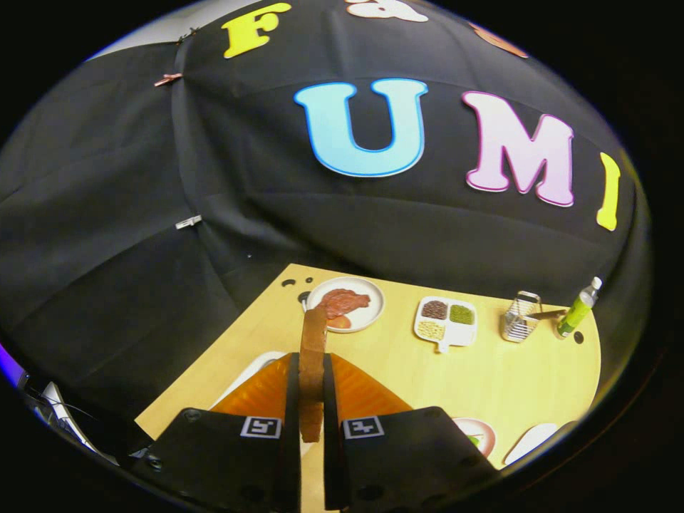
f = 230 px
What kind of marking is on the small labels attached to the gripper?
They carry black-and-white square patterns that look like fiducial markers.
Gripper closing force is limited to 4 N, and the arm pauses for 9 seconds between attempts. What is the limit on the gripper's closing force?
4 N
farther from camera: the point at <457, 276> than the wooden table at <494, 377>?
yes
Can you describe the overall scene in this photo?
A gripper with orange fingers reaches over a light-coloured table set with plates, a divided dish of food, a wire basket and a bottle. Behind the table hangs a dark cloth backdrop decorated with large colourful letters.
